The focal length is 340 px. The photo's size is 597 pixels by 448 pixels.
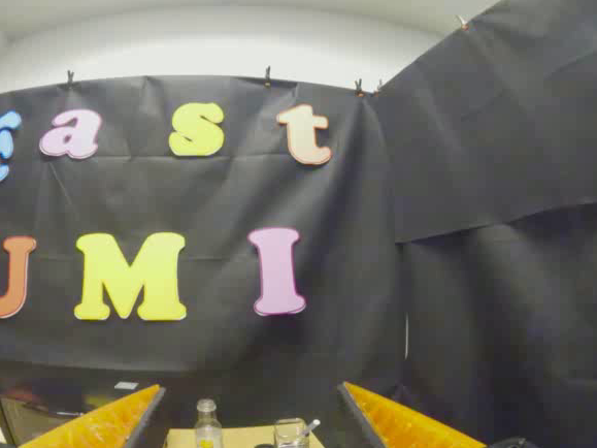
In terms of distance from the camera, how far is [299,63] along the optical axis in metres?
1.573

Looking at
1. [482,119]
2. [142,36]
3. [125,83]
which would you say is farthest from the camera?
[142,36]

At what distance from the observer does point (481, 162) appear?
88.3 centimetres

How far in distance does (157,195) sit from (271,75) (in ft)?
2.796

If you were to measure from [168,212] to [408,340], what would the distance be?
95.6 centimetres

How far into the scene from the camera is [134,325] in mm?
888

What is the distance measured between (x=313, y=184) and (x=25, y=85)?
1827mm

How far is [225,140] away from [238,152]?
0.246ft

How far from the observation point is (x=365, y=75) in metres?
1.671

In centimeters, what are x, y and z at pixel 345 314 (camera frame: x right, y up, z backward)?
(16.6, -33.9, -107.1)

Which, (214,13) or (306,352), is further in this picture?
(214,13)

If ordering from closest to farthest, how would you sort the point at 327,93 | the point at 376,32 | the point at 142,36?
the point at 327,93 → the point at 142,36 → the point at 376,32

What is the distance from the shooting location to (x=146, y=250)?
98.0 cm

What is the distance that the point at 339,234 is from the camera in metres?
1.172

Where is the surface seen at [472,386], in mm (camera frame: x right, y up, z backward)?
(518, -492, -746)

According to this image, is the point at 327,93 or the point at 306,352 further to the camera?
the point at 327,93

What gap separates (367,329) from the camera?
3.479 feet

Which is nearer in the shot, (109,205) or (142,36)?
(109,205)

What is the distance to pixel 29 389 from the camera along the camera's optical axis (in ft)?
2.196

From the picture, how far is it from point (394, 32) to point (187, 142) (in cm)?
203.1

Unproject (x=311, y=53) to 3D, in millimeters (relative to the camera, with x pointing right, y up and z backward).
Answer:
(116, 1136, -1718)

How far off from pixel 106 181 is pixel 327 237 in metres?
0.803

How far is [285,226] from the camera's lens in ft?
3.669
